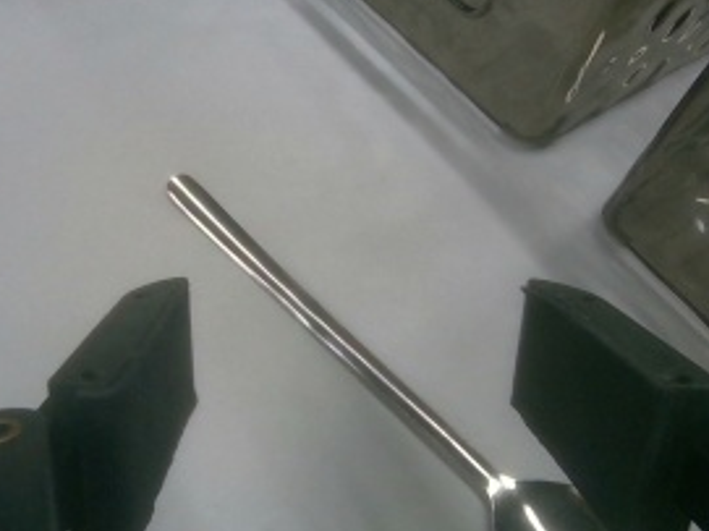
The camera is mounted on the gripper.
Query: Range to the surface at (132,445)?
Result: 68 mm
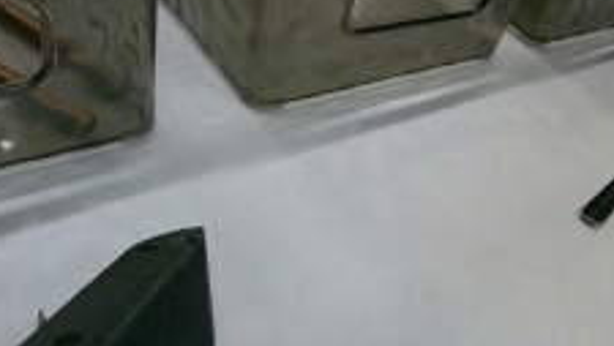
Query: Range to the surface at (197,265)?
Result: 92 mm
